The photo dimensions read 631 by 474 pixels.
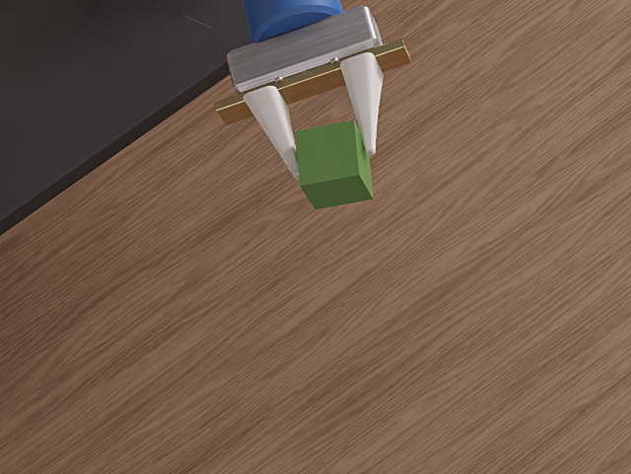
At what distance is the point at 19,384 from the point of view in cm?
206.9

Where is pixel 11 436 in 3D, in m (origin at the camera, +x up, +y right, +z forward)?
(-0.234, -0.356, 2.052)

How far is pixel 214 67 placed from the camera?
128.5 cm

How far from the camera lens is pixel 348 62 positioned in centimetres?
99.4

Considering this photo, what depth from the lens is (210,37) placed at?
1.291m

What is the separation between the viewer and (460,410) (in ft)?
6.758

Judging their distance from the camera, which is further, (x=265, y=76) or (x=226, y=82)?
(x=226, y=82)

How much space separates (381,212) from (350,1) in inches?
11.03

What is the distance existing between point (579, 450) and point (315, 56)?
114.3cm

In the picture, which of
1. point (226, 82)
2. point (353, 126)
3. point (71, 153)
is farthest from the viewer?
point (226, 82)

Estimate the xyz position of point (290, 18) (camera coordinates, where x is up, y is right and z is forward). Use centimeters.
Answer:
(12.6, -1.4, 100.8)

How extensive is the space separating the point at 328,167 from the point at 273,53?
8.4cm

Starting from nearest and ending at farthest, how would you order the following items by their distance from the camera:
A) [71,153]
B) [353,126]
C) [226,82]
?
1. [353,126]
2. [71,153]
3. [226,82]

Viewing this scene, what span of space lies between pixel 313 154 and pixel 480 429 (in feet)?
3.697

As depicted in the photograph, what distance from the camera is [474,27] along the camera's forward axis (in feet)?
7.202

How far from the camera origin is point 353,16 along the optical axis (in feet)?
3.304

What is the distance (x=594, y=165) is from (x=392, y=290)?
294 millimetres

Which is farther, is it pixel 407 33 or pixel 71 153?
pixel 407 33

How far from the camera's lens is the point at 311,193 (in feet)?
3.220

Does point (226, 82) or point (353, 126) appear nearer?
point (353, 126)

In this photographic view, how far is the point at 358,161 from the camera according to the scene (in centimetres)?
96.9

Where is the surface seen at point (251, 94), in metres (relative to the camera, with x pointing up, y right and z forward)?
(0.082, -0.036, 1.002)

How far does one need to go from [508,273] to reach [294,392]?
0.295 m
